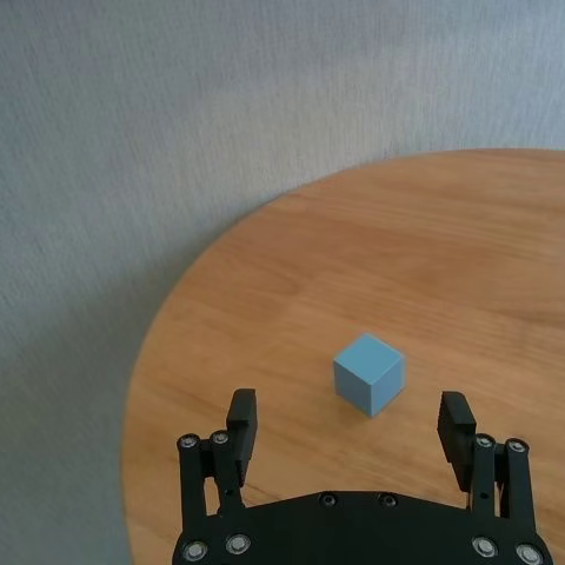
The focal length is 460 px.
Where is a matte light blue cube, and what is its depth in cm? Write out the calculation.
Location: (370, 367)
Opposite edges: (345, 349), (393, 397)
Size in pixels = √((393 − 345)² + (397 − 349)²) = 68 px
Physical size ≈ 4.1 cm
Distance = focal length × physical size ÷ size in pixels = 460 × 4.1 ÷ 68 = 27.7 cm
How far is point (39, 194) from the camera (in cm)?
37.4
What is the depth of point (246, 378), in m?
0.303
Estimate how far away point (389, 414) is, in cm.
27.3
